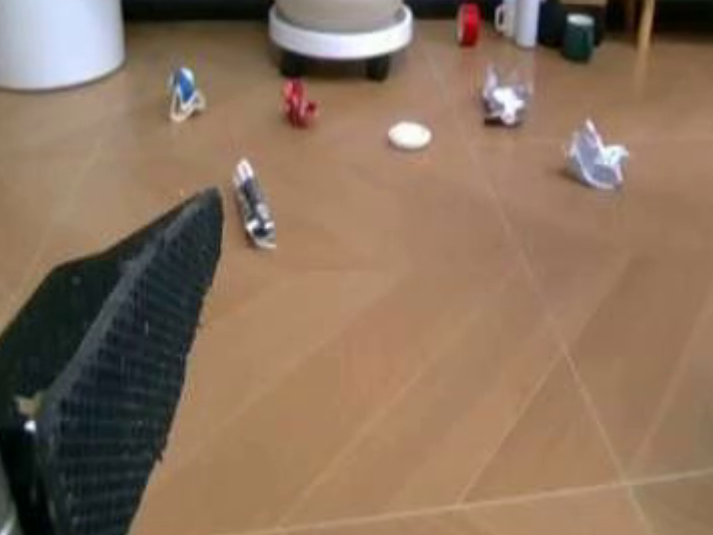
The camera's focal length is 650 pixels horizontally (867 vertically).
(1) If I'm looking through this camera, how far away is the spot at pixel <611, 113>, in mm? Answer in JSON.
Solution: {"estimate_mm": 1563}
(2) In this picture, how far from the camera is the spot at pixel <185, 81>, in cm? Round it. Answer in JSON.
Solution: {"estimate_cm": 153}
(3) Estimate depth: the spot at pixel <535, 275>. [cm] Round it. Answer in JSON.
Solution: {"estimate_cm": 105}
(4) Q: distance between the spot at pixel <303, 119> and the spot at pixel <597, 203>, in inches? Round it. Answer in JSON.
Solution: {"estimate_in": 26}
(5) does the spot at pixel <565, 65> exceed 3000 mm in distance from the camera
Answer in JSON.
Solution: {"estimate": false}
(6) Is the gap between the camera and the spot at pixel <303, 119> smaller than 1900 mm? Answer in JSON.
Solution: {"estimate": true}
